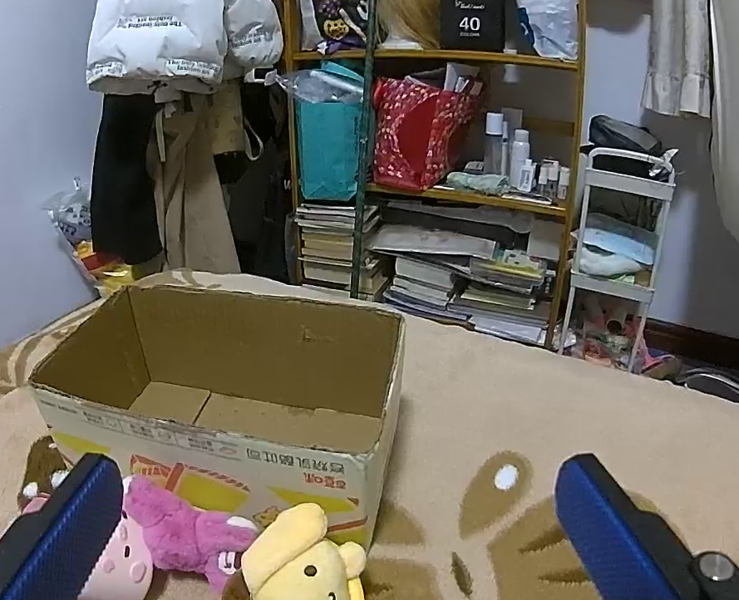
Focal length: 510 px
(1) What's the camera depth reading for the point at 564,16 (cm)? Reply in plain English.
Solution: About 90 centimeters from the camera.
(2) How far from the point at 687,499 is the point at 517,156 (cm)? Reply in plain English.
Solution: It's about 96 centimeters.
(3) Estimate how far from the lens the point at 27,576 is. Report lengths in cm. Reply in plain English.
Solution: 6 centimeters or so.
(4) ok so the point at 449,510 and the point at 517,156, which one is further away from the camera in this shot
Reply in plain English.
Solution: The point at 517,156 is the farther one.
